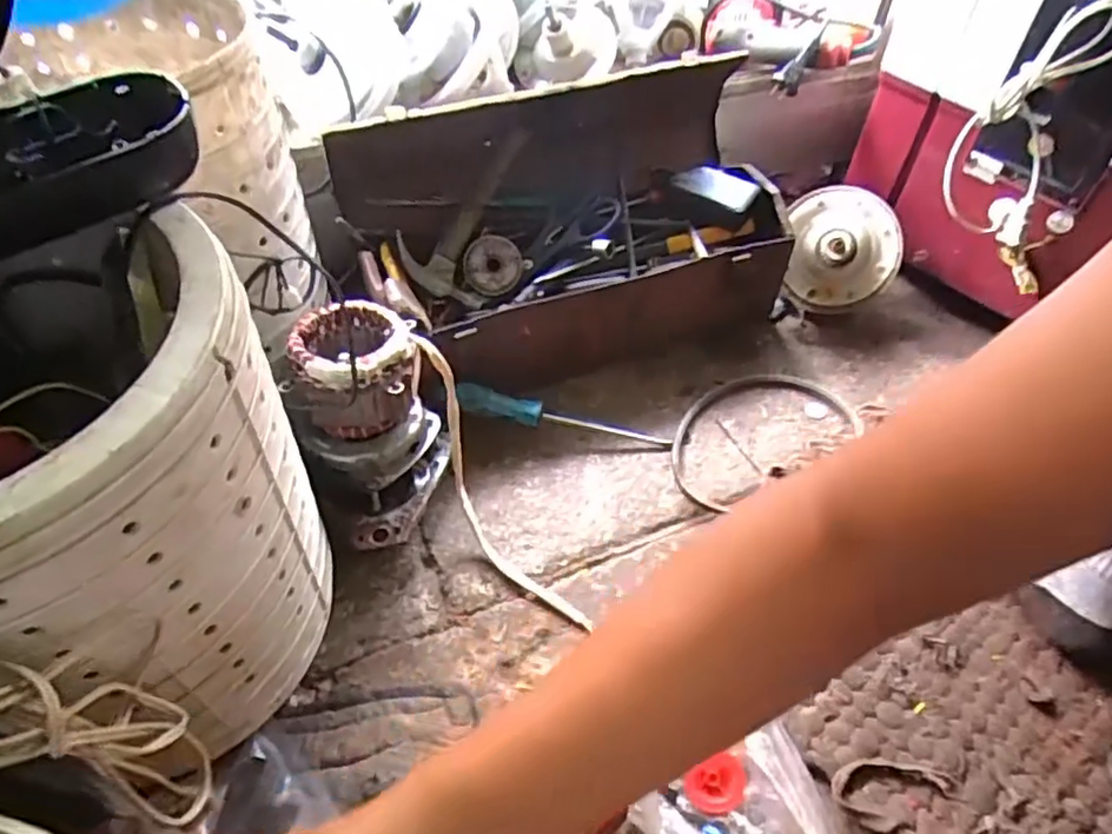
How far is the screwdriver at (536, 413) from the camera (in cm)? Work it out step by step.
Edge pixels: (456, 390), (671, 446)
Actual size across the view ≈ 22.8 cm
Size in pixels = √((671 − 456)² + (446 − 390)²) = 222 px
Focal length ≈ 710 px
Distance from the camera = focal length × actual size / size in pixels = 710 × 22.8 / 222 = 72.9 cm
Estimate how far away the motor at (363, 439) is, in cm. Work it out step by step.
Edge pixels: (326, 305), (404, 542)
Actual size across the view ≈ 22.5 cm
Size in pixels = √((404 − 326)² + (542 − 305)²) = 250 px
Distance from the camera = focal length × actual size / size in pixels = 710 × 22.5 / 250 = 63.9 cm
